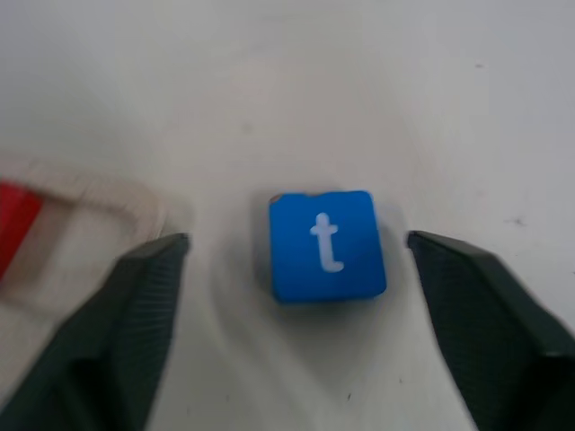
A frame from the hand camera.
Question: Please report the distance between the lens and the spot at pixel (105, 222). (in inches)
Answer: Maybe 4.6 in.

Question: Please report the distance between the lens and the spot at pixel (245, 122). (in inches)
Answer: Maybe 5.2 in.

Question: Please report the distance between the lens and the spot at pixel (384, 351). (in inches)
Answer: Maybe 4.1 in.

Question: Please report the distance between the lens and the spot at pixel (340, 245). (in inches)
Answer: Maybe 4.2 in.

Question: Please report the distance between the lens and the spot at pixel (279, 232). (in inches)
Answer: Maybe 4.2 in.

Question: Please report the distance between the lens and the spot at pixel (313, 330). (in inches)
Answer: Maybe 4.3 in.

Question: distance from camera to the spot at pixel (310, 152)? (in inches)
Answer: It's about 5.1 in away.

